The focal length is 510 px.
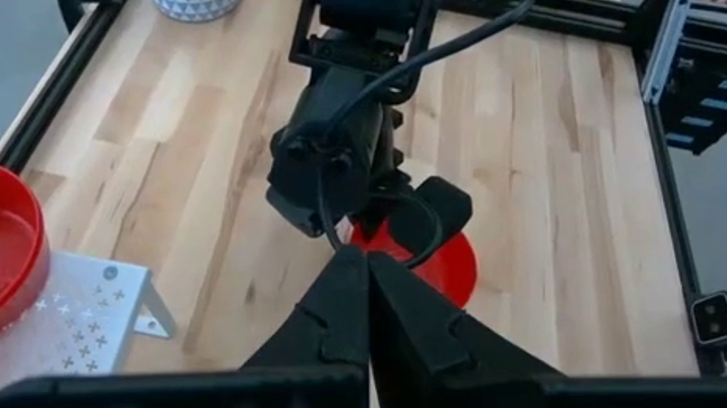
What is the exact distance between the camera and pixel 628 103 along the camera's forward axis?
2.286 feet

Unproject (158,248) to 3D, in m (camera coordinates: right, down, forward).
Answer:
(-0.208, 0.045, 0.497)

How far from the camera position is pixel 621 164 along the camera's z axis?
0.64 m

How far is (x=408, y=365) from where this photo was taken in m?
0.07

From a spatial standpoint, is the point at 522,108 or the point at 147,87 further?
the point at 522,108

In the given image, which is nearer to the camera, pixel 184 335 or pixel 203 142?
pixel 184 335

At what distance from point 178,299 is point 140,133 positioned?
209mm

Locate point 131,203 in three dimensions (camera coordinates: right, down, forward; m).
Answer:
(-0.246, -0.001, 0.517)

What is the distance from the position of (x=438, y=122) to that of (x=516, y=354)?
585 millimetres

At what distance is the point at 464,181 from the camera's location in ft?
1.95

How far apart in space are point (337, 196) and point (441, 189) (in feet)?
0.37

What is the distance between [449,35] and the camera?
71.4 centimetres

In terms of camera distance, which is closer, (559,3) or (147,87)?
(147,87)

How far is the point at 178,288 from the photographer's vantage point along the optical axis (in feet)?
1.58

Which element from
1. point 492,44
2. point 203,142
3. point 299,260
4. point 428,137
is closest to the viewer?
point 299,260

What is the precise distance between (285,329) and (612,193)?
2.057 feet

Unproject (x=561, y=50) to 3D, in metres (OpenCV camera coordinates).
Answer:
(0.282, -0.220, 0.734)

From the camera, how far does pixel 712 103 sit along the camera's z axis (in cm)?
86.8

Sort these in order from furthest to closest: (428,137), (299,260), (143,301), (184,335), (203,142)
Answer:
(428,137)
(203,142)
(299,260)
(184,335)
(143,301)

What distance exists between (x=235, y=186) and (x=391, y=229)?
0.23 m

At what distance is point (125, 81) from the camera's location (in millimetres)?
593

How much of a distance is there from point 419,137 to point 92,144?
1.249 ft

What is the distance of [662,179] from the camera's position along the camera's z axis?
638 mm
